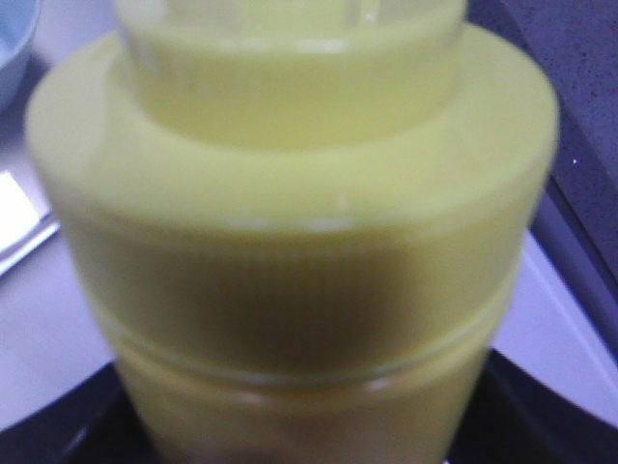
Looking at this photo, what's the depth of point (538, 174), in centimeters? Leave out the unit.
=> 29.5
Which is farther out, point (425, 312) or point (232, 43)?
=> point (232, 43)
Give the depth of point (272, 393) relative to the camera. Give it in centimeters. Leave out the unit.
=> 9.4
Estimate depth: point (353, 239). Give it in centimeters. Leave out the unit.
=> 12.6
What is the Euclidean distance between point (232, 43) and point (538, 174), in centimeters? Leave out the unit.
=> 21.1
What's the distance to point (593, 154) from the camera position, in centimeters? Leave out the unit.
=> 33.3
How far off is point (264, 102) from whoever took this picture, in centimeters? Leave out the unit.
=> 16.8
